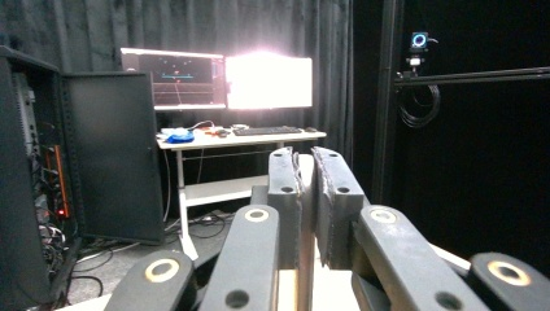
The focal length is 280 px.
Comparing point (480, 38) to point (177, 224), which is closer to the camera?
point (480, 38)

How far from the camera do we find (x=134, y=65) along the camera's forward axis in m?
1.570

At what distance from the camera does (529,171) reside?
109.3cm

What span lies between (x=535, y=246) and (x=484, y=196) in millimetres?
246

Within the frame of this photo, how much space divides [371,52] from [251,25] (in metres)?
0.998

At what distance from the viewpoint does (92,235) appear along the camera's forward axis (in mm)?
1745

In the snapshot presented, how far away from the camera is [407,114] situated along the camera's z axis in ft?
5.142

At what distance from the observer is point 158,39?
5.900ft

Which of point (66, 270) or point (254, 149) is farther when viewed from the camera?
point (254, 149)

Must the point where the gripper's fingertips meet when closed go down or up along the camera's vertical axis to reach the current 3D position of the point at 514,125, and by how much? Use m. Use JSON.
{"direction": "up", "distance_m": 0.135}

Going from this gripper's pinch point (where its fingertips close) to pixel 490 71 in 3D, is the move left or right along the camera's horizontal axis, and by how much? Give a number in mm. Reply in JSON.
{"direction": "right", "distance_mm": 858}

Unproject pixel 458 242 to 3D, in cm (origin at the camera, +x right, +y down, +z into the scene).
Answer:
(89.3, 42.3, 136.7)

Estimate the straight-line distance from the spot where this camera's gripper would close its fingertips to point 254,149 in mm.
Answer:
2108

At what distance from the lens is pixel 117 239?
1.740m

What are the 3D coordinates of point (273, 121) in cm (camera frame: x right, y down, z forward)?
(-2.2, -28.2, 224.6)

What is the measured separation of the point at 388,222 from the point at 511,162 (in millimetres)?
1429

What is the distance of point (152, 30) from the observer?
5.822ft

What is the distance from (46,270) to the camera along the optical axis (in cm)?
122.2

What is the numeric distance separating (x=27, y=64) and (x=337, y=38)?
6.976 feet

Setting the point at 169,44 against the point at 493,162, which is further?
the point at 169,44

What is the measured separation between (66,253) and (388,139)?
6.187ft

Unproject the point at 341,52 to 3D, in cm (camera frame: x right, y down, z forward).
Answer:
(58.4, -92.4, 249.2)

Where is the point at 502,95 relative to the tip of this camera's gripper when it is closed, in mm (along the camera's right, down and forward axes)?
(929, -262, 1043)

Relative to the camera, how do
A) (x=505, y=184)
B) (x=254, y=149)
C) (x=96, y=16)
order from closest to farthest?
(x=505, y=184), (x=96, y=16), (x=254, y=149)

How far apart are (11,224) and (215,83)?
1230mm

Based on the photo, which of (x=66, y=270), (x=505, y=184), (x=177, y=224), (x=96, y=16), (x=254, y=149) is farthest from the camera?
(x=254, y=149)

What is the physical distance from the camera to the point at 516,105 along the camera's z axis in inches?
43.83
